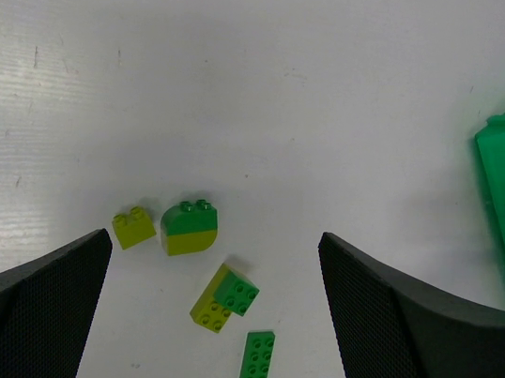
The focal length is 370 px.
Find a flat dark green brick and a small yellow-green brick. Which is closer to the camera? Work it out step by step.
Flat dark green brick: pixel (255, 358), depth ≈ 41.2 cm
Small yellow-green brick: pixel (131, 228), depth ≈ 31.3 cm
Compare the depths: 31.3 < 41.2
Answer: small yellow-green brick
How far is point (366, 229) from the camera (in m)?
0.447
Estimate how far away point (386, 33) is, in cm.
40.5
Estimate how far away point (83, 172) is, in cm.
31.8
